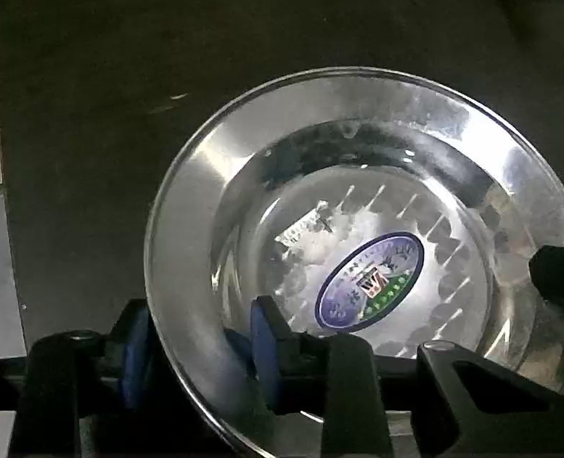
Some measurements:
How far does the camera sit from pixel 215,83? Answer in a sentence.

It's about 25.3 cm away.

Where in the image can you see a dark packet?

I can't answer that: there isn't a dark packet in the photo.

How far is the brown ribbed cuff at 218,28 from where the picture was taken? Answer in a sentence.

This image doesn't seem to have a brown ribbed cuff in it.

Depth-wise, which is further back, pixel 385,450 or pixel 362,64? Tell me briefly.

pixel 362,64

